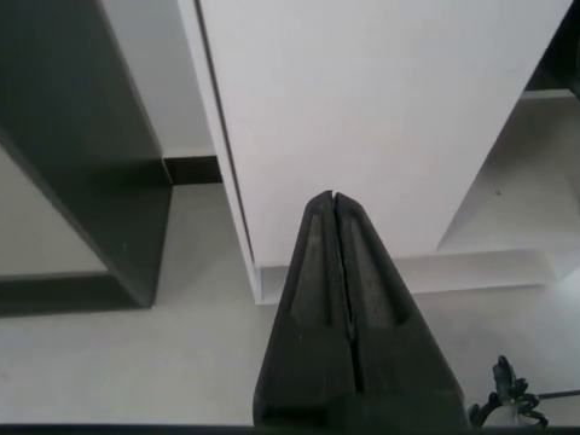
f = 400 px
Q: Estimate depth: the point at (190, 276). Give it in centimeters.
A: around 66.9 cm
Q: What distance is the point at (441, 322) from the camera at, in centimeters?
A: around 61.2 cm
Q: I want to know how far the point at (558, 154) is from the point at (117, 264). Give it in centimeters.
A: around 65.4 cm
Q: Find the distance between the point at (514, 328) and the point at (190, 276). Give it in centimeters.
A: around 53.0 cm
